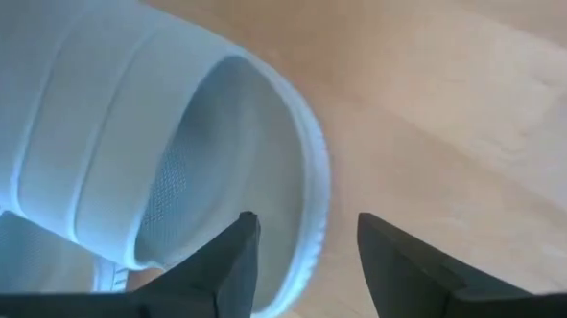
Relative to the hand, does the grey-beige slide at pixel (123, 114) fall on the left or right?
left
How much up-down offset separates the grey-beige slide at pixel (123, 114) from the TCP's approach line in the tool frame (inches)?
up by 1.5 in
